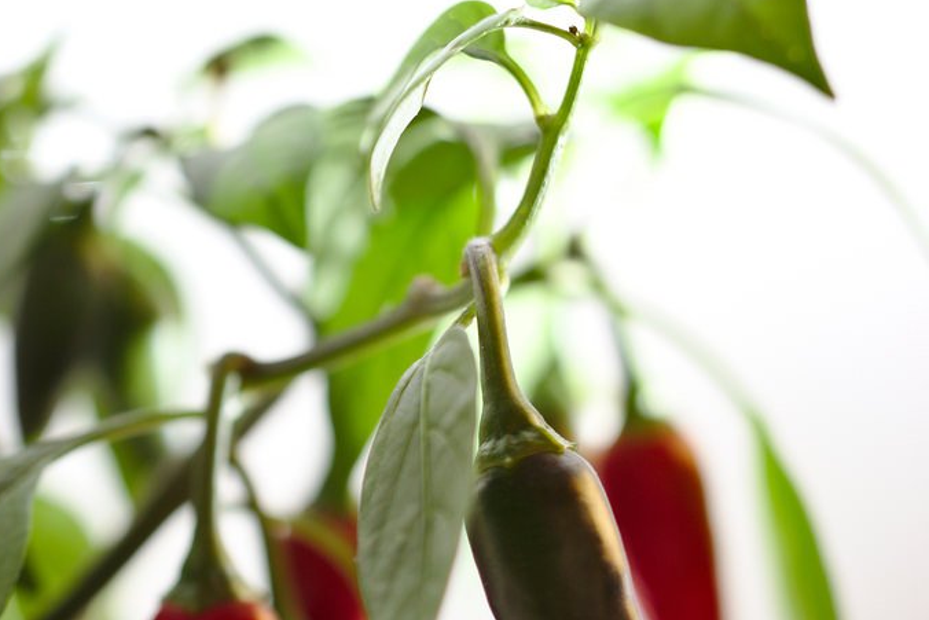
Input: Can you measure the unripe green pepper at (558, 569) to the plant stem at (206, 536)? (in centimetres)
Output: 9.3 centimeters
Input: Tell me how far into the scene the plant stem at (206, 536) sits, measured from the camera. (in centimetres)
Output: 33.3 centimeters
Input: Range to the narrow pointed leaf at (417, 512)? (in centimetres)
Output: 25.0 centimeters
